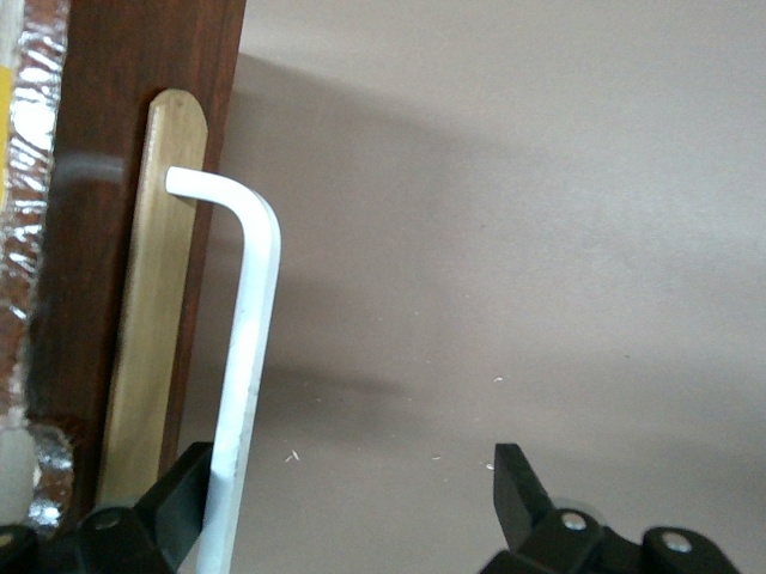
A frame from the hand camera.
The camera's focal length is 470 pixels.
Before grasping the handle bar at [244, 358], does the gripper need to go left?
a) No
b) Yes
b
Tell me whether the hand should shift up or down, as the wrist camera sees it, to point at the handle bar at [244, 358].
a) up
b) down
a
